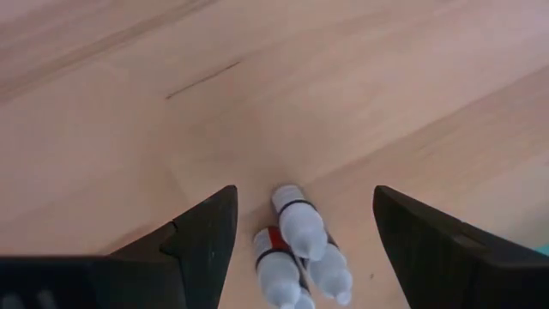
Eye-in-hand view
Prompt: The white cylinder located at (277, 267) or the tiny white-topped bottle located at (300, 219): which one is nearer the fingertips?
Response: closer: the tiny white-topped bottle

